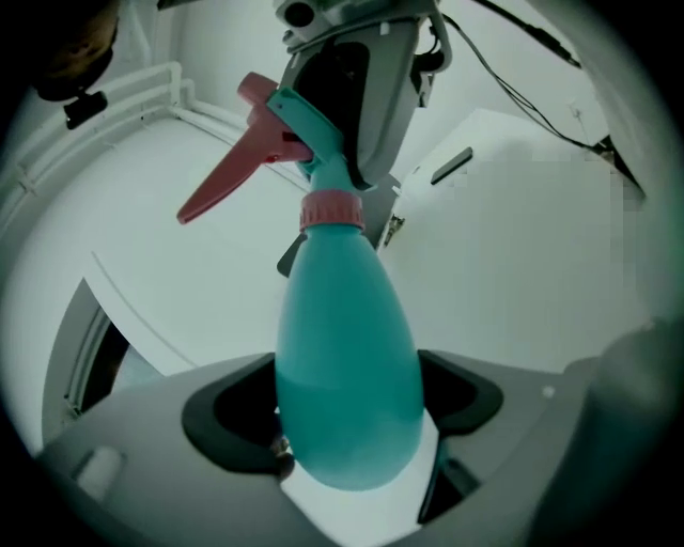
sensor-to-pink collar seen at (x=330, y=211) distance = 8.8 cm
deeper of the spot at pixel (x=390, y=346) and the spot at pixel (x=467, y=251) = the spot at pixel (x=467, y=251)
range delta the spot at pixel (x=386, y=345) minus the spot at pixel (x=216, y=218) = -49.5 cm
